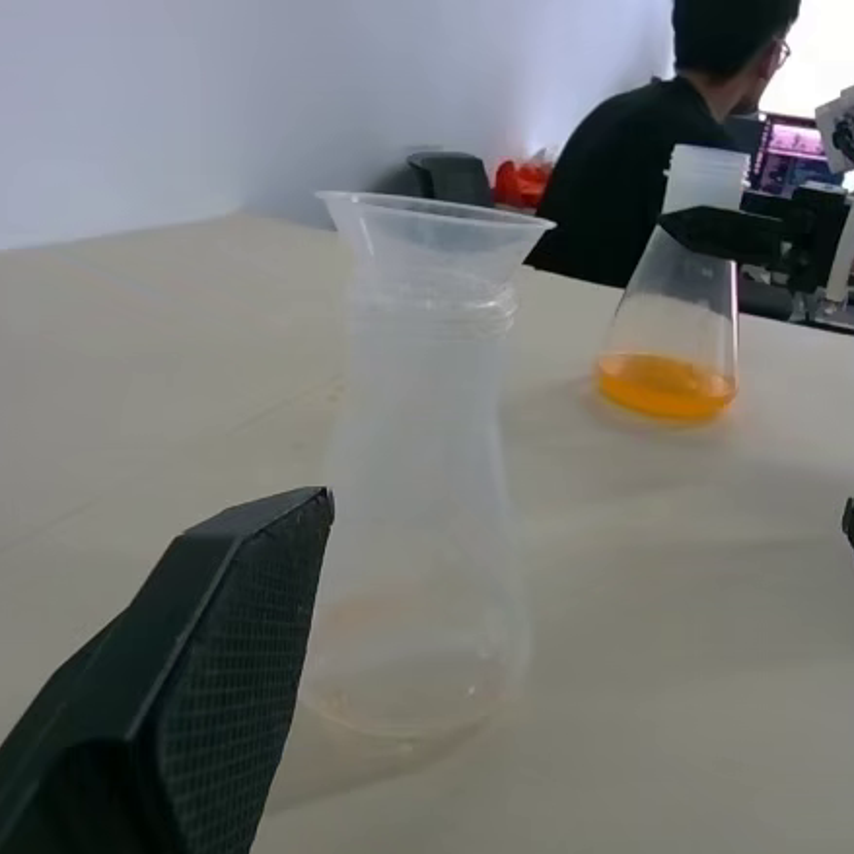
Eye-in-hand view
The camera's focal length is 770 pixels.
the orange liquid near x=664, y=388 depth value (mm): 449
est. length of the orange liquid near x=664, y=388 (mm): 82
